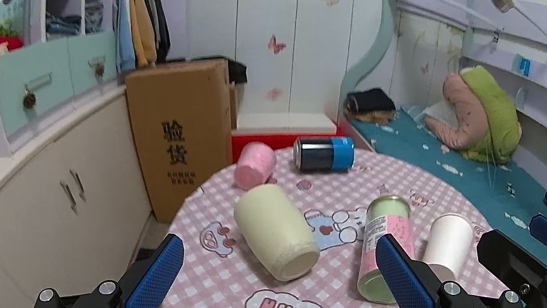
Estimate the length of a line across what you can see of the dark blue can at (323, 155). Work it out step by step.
Real span ≈ 11.8 cm
Endpoints: (293, 156), (354, 154)
Span in the image = √((354 - 293)² + (156 - 154)²) = 61 px
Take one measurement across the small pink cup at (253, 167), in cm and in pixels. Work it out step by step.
Real span ≈ 6.4 cm
Endpoints: (237, 161), (272, 174)
Span in the image = √((272 - 237)² + (174 - 161)²) = 37 px
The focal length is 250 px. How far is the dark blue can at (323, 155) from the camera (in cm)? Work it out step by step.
Depth = focal length · real span / span in the image = 250 · 11.8 / 61 = 48.4 cm
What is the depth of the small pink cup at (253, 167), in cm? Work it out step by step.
Depth = focal length · real span / span in the image = 250 · 6.4 / 37 = 43.2 cm
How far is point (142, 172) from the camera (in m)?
1.116
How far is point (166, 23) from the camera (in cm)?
127.1
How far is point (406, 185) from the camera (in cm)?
45.3
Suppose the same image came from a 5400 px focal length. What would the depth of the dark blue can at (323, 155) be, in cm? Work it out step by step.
Depth = focal length · real span / span in the image = 5400 · 11.8 / 61 = 1044.6 cm
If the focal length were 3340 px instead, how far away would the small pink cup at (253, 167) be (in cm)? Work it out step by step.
Depth = focal length · real span / span in the image = 3340 · 6.4 / 37 = 577.7 cm
